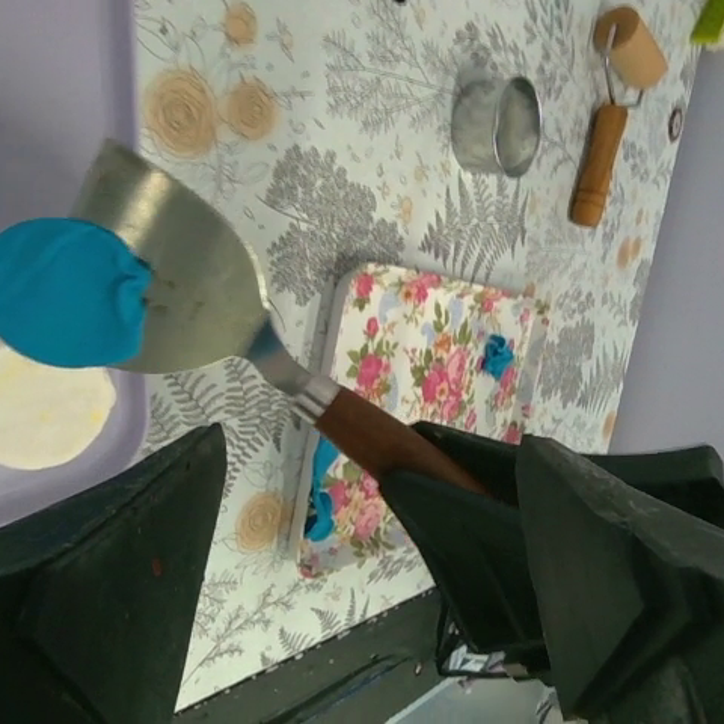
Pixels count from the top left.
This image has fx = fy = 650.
> In which direction and by how much should the end effector translate sideways to align with the metal-bladed spatula located at (208, 325) (meters)?
0.066 to the left
> After going 0.2 m forward, am I still short of the metal-bladed spatula located at (208, 325)? Reply YES or NO.
NO
